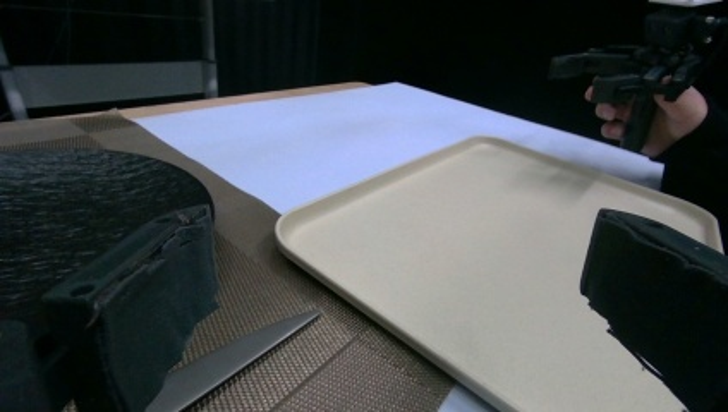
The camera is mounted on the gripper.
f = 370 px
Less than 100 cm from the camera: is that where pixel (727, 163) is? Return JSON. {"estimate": true}
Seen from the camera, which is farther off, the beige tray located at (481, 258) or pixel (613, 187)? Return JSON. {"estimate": "pixel (613, 187)"}
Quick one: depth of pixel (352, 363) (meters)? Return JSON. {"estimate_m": 0.180}
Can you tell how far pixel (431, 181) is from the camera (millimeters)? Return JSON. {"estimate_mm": 376}
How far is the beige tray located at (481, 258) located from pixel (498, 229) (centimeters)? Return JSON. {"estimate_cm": 5.2}
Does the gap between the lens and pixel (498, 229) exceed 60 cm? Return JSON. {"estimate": false}
